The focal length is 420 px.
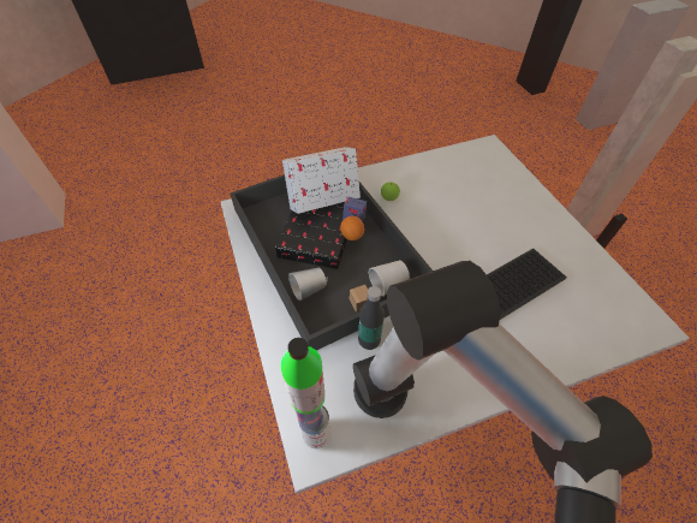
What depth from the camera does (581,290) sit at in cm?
123.2

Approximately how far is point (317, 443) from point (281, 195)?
0.847 meters

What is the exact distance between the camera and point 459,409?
3.339ft

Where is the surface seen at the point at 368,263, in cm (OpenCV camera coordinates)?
(6.0, 0.7, 128.1)

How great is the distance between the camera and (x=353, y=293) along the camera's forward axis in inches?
45.55

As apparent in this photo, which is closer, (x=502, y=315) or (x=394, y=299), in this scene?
(x=394, y=299)

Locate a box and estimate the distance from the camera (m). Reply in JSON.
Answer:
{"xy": [314, 237], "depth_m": 1.278}

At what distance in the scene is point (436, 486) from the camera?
5.283 ft

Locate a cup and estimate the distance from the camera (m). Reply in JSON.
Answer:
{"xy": [388, 275], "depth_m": 1.155}

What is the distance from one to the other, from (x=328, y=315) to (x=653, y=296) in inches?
73.22

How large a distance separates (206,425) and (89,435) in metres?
0.476

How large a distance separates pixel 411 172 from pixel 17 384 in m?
1.935

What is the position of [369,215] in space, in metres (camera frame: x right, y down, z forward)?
(0.070, -0.153, 1.404)

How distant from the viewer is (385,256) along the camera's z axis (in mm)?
1298

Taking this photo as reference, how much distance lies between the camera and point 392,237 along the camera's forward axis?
1308 mm

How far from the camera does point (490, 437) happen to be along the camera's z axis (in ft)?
5.654

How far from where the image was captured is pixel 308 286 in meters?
1.124

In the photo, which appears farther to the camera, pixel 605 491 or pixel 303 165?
pixel 303 165

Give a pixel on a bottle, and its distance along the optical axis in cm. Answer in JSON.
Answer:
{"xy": [371, 320], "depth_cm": 99.5}

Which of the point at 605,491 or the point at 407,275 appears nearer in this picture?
the point at 605,491
